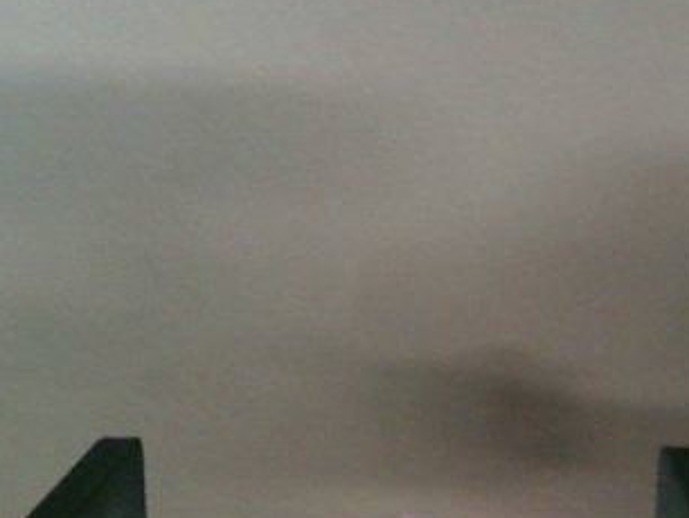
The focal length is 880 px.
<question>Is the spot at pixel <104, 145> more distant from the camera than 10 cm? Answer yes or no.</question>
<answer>Yes.</answer>
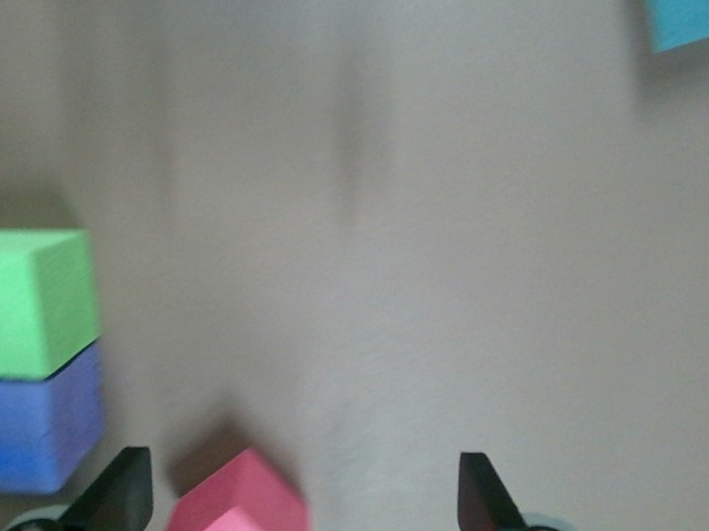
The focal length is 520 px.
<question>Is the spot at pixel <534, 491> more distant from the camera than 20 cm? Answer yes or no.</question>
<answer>Yes.</answer>
